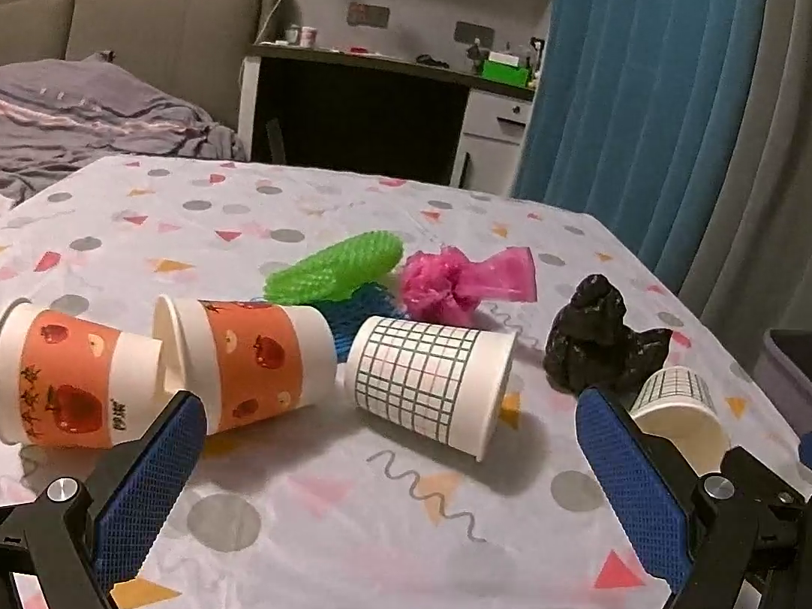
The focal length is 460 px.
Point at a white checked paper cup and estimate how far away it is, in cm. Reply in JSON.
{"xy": [435, 381], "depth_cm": 20.4}
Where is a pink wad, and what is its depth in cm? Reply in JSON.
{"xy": [443, 286], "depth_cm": 31.7}
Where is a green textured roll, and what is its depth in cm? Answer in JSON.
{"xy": [327, 275], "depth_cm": 28.5}
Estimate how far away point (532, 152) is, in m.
1.300
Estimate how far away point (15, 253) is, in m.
0.302
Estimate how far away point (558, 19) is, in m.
1.130
